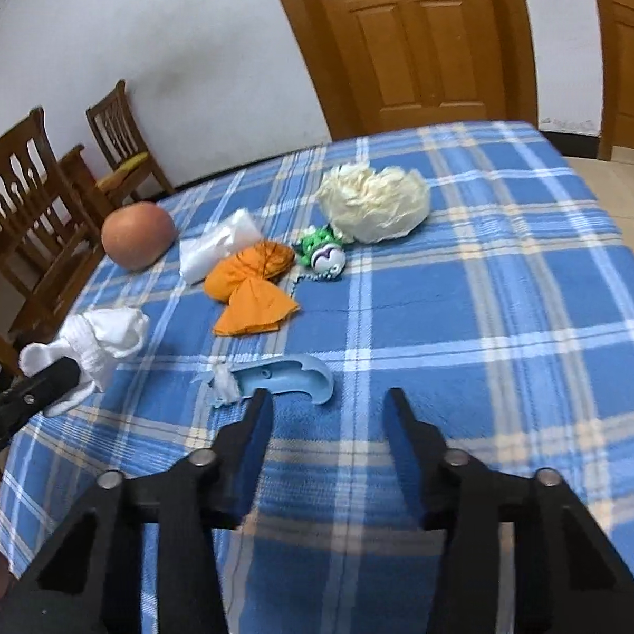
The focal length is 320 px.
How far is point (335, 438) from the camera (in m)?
0.136
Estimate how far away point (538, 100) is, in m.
0.937
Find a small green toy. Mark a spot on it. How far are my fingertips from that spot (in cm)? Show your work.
Where the fingertips would meet: at (328, 404), depth ≈ 12.9 cm
Small green toy: at (319, 249), depth ≈ 19.1 cm
Forward = object depth − fingertip depth = 19.1 − 12.9 = 6.2 cm
Right of the fingertips ≈ -0.4 cm
Down from the fingertips ≈ -7.5 cm
Total distance = √(forward² + right² + down²) = √(6.2² + (-0.4)² + (-7.5)²) = 9.7 cm
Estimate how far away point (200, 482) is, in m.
0.070
